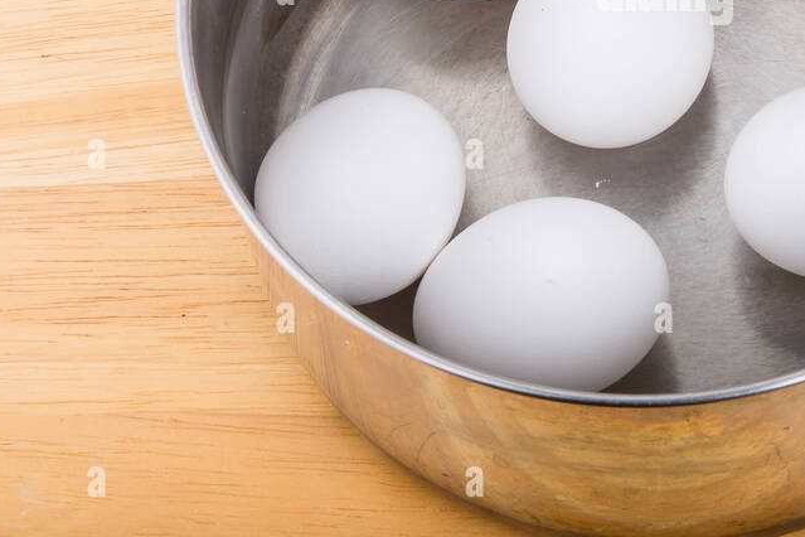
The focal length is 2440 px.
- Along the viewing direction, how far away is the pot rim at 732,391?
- Around 18.8 in.
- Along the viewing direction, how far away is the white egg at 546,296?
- Around 21.4 in.
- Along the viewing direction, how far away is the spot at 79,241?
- Around 23.8 in.
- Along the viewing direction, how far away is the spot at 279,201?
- Around 22.4 in.
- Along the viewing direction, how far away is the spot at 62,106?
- Around 24.6 in.
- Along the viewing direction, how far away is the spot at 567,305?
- Around 21.4 in.
